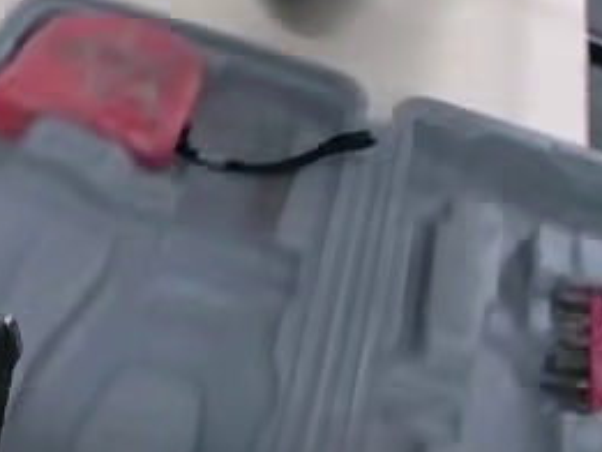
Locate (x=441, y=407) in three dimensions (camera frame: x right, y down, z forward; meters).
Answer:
(0.037, 0.047, 0.237)

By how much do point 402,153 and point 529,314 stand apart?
65mm

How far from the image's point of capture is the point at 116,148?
0.269 metres

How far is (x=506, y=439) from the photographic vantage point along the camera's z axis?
236mm

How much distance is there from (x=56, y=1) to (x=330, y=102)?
101mm

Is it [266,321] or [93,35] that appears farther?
[93,35]

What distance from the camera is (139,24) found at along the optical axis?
0.310 metres

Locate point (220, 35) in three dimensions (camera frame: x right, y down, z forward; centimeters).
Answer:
(-2.8, -6.5, 31.4)

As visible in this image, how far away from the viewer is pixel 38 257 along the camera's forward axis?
0.798 feet

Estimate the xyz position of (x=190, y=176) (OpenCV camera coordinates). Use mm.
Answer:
(-34, -15, 281)

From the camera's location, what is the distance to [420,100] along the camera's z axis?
0.313 meters

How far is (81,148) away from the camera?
0.268 metres

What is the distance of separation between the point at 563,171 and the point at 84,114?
0.518 ft

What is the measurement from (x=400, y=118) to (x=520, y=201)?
0.049m

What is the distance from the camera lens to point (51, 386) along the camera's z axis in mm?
217

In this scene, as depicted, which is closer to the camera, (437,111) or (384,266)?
(384,266)

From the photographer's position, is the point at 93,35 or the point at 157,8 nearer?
the point at 93,35

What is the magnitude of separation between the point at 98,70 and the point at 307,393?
12.7 centimetres

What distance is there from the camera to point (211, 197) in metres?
0.276

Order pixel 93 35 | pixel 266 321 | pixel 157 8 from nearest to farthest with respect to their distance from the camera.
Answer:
pixel 266 321 → pixel 93 35 → pixel 157 8

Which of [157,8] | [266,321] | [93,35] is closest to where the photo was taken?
[266,321]

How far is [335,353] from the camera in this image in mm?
233

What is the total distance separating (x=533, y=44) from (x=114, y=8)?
0.619 feet
